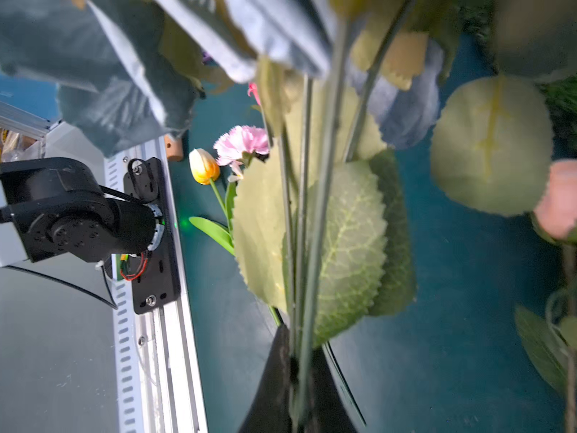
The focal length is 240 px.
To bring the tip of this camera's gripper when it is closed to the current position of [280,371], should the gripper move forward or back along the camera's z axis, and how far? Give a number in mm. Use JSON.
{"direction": "back", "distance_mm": 20}

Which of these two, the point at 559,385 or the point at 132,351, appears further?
the point at 132,351

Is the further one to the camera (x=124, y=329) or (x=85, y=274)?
(x=85, y=274)

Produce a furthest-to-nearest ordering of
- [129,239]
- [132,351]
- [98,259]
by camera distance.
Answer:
[132,351] → [129,239] → [98,259]

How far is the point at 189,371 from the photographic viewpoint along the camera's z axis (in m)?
0.296

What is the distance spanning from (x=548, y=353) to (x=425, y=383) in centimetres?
9.1

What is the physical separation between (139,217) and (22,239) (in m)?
0.119

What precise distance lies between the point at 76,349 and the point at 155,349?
151 millimetres

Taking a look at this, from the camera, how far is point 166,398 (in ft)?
0.988

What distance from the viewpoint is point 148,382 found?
0.314m

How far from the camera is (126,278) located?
345mm

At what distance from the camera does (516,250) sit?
0.662 feet

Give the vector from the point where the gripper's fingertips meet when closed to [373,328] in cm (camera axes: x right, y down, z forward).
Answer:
(7.9, 5.1, 13.4)

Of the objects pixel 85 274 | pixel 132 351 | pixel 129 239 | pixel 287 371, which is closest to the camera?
pixel 287 371

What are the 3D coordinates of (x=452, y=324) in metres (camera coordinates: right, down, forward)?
(0.141, 0.086, 0.210)

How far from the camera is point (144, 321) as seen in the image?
0.332 metres

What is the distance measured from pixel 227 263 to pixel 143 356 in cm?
16.2

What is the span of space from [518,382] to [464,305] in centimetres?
5.8

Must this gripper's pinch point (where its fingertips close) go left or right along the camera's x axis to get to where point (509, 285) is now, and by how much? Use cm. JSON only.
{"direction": "right", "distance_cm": 18.1}

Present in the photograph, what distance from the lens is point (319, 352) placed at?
8.2 cm

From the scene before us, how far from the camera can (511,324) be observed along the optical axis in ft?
0.644

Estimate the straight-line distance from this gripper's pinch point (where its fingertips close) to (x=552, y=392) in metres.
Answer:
0.225

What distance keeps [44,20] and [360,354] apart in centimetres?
27.2

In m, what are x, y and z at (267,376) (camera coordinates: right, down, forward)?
(-0.006, 0.045, 0.077)

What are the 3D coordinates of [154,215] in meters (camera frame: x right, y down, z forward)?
(-0.182, -0.002, 0.333)

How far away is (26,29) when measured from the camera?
6.0 centimetres

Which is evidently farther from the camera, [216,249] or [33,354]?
[33,354]
